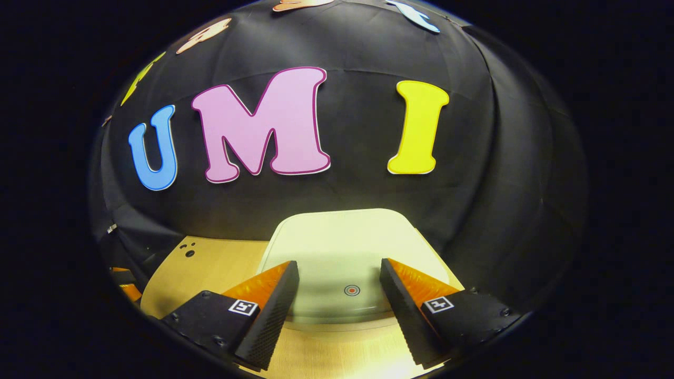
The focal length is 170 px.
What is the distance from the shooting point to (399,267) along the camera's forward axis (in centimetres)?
12.5

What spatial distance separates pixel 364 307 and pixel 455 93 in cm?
58.2

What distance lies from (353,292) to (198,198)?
0.554 metres

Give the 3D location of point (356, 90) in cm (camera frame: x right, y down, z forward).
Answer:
(4.4, -26.6, 30.7)

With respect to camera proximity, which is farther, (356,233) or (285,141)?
(285,141)

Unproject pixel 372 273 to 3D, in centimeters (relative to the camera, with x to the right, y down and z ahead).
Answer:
(3.6, 9.1, 15.3)

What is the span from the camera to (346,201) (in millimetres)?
481

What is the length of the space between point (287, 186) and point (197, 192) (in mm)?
319

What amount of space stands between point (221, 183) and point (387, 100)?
0.500 meters

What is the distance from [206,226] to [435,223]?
923 millimetres

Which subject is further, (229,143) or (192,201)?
(192,201)

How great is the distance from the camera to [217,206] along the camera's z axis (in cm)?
44.6

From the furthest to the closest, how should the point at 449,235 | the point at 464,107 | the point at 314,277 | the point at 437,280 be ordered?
the point at 449,235 → the point at 464,107 → the point at 314,277 → the point at 437,280

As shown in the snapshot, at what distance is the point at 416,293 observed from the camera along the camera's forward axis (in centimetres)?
8.1

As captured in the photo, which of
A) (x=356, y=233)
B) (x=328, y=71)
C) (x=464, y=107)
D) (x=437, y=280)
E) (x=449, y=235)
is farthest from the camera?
(x=449, y=235)

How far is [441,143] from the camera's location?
15.53 inches

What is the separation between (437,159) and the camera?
0.425m

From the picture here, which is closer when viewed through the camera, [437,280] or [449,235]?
[437,280]

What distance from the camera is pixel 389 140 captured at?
0.383 m

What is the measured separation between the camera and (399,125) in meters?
0.361

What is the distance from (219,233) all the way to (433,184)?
2.665ft

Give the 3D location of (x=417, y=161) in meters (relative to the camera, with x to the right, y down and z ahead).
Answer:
(0.224, -0.107, 0.423)

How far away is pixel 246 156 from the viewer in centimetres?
36.0
